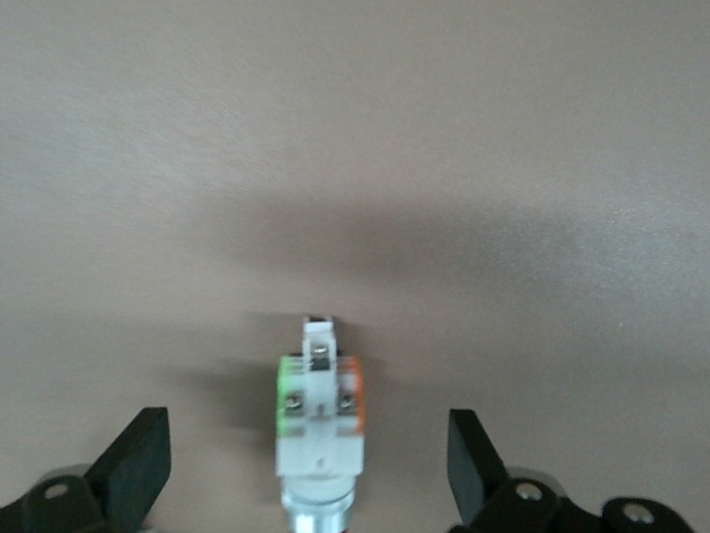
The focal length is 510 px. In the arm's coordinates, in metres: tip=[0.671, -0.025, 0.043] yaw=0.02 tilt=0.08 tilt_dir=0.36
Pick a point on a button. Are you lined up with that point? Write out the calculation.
Button: at (319, 433)
Spot straight below the gripper: (307, 421)
Error right in the image ≈ 0.004 m
Error up in the image ≈ -0.004 m
Image right, in the arm's axes = (cos(yaw), sin(yaw)) = (cos(0.02), sin(0.02)) = (1.000, 0.020)
Image up, in the arm's axes = (-sin(yaw), cos(yaw)) = (-0.020, 1.000)
Move = error right * image right + error up * image up = 0.004 * (1.000, 0.020) + (-0.004) * (-0.020, 1.000) = (0.004, -0.004) m
Target = tip + move = (0.671, -0.025) + (0.004, -0.004) = (0.675, -0.029) m
Length of the move = sqrt(0.004^2 + (-0.004)^2) = 0.006 m
Lined up (within 0.02 m)? 0.006 < 0.02, so yes
